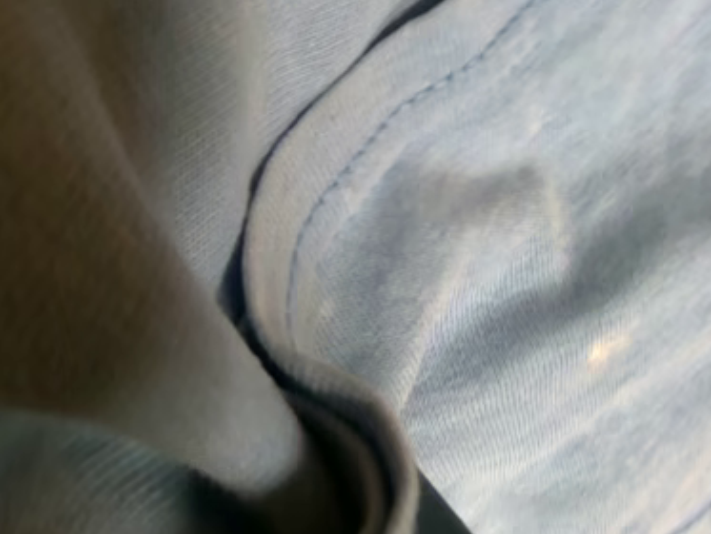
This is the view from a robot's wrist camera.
Relative to the gripper, where exactly is the cloth at 88,197: left/right, above/below, ahead/behind in millimeters?
Answer: Left by 17mm / up by 51mm / back by 21mm.
